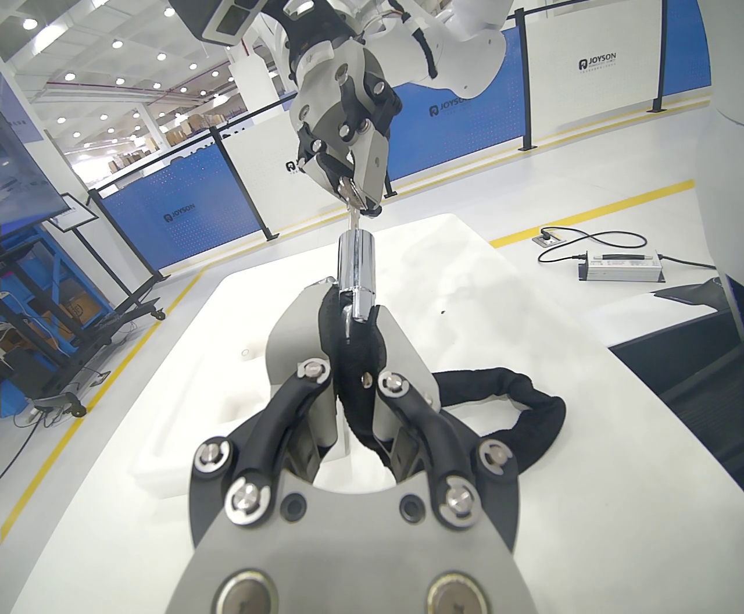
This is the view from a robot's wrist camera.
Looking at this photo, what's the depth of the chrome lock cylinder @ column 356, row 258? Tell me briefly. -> Measured from the camera, the chrome lock cylinder @ column 356, row 258 is 13.1 centimetres away.
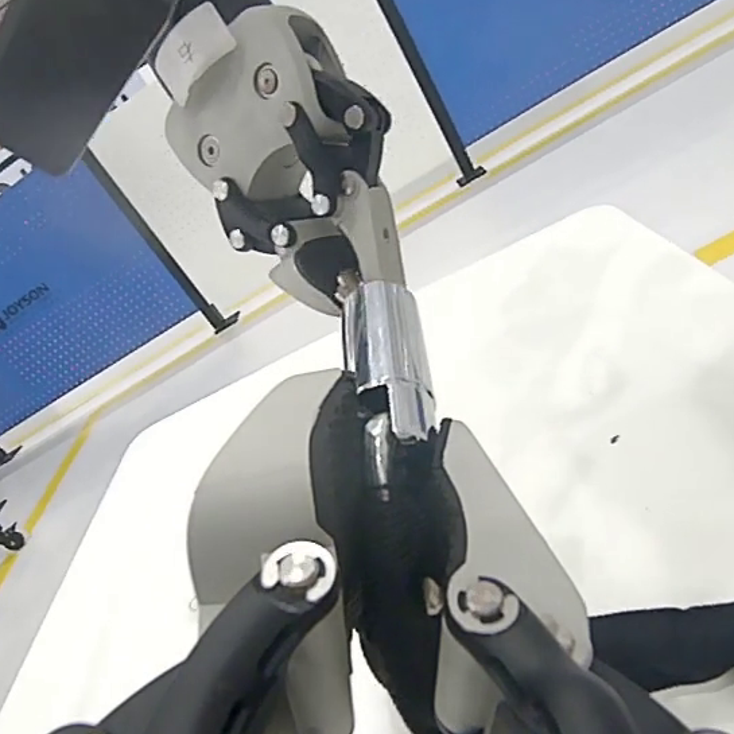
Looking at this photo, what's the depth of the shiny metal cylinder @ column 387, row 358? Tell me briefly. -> Measured from the camera, the shiny metal cylinder @ column 387, row 358 is 12.5 centimetres away.
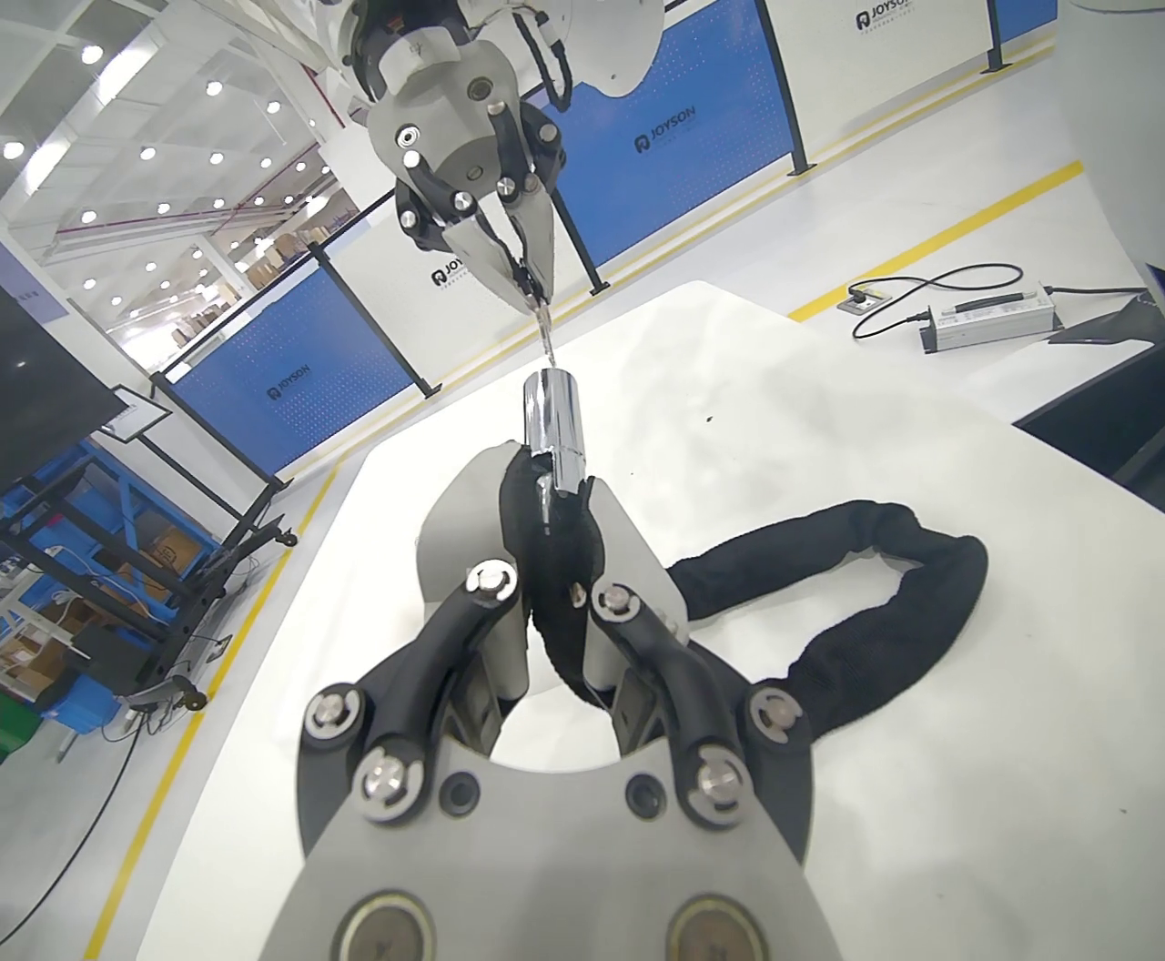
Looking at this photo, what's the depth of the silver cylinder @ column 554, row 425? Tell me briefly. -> Measured from the camera, the silver cylinder @ column 554, row 425 is 12.9 centimetres away.
